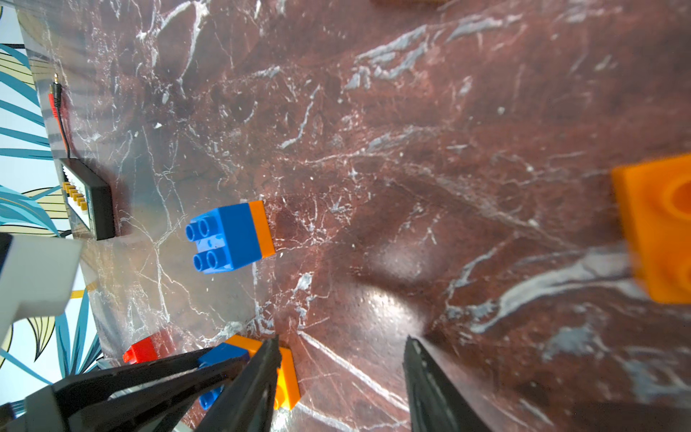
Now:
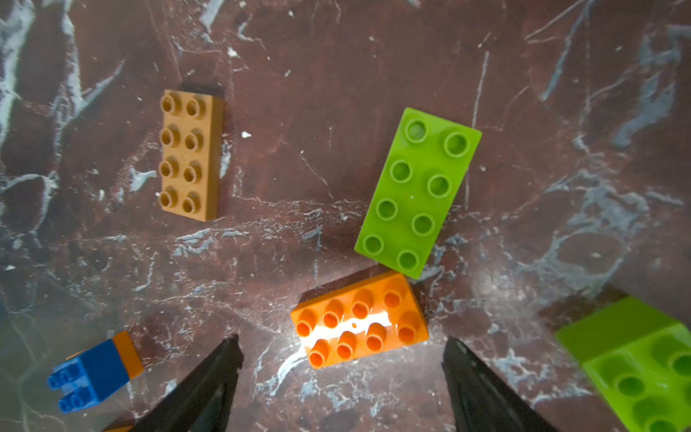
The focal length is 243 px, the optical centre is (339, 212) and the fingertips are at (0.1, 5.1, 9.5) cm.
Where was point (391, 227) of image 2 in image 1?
out of view
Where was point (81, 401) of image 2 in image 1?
[216, 260]
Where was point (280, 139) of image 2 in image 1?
out of view
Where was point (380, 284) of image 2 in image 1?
out of view
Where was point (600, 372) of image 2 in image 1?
out of view
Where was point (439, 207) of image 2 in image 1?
out of view
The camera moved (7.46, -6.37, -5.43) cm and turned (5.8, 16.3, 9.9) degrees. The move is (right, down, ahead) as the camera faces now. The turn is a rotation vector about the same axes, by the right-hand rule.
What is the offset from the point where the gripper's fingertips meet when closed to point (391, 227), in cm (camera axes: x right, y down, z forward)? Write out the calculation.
In image 1: out of view, so can't triangulate
Depth ~ 10.9 cm
Right of the camera = (x - centre x) * depth / focal length = (391 - 339) * 10.9 / 243 = 2.3 cm
Down from the camera = (y - centre y) * depth / focal length = (227 - 212) * 10.9 / 243 = 0.7 cm
From the fingertips = (right, down, depth) - fingertips = (2.3, 0.7, 10.9) - (0.1, 5.1, 9.5) = (2.2, -4.4, 1.4) cm
Between the fingers? no
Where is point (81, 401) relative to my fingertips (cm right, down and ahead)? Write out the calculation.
In image 1: (216, 260)
Lens distortion: small, but non-square pixels can throw off triangulation
Depth ~ 15.4 cm
Right of the camera ~ -16.4 cm
Down from the camera ~ 11.2 cm
From the fingertips = (right, down, depth) - fingertips = (-16.4, 11.2, 15.4) - (0.1, 5.1, 9.5) = (-16.5, 6.1, 5.9) cm
Between the fingers? no
